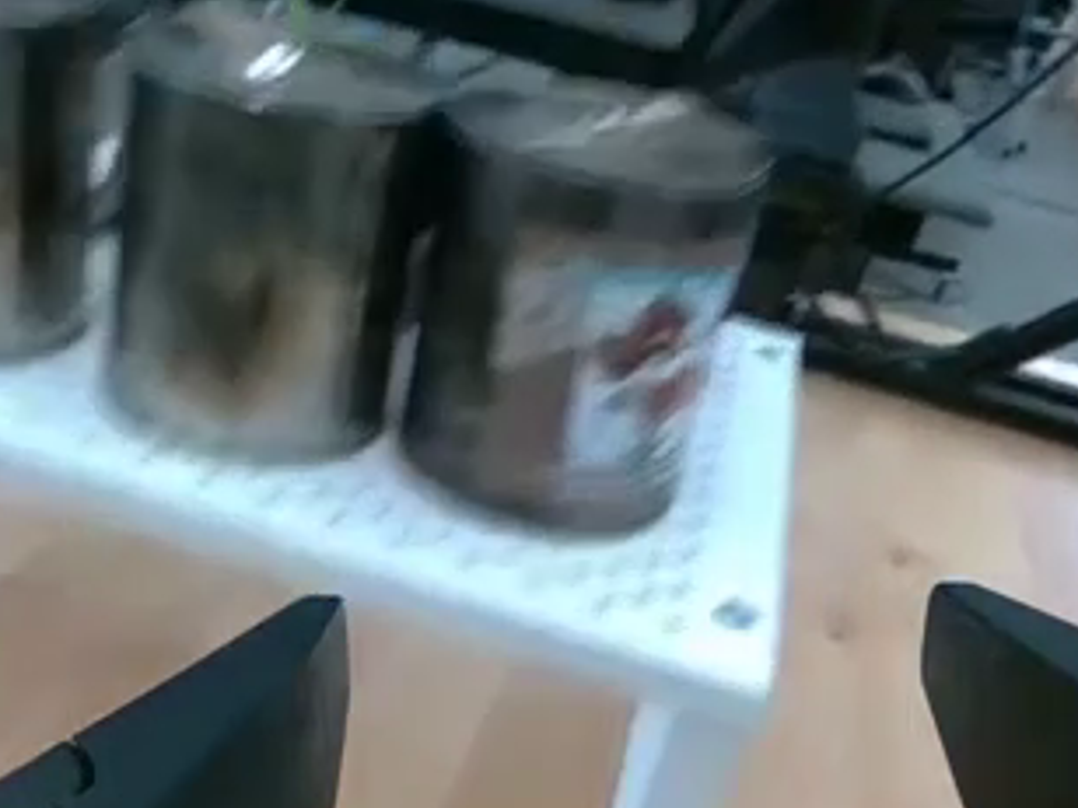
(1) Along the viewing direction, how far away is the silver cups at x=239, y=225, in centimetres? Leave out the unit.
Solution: 24.2
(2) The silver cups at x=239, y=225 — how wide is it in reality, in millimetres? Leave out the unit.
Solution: 65
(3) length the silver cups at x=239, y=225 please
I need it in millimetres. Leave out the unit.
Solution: 107
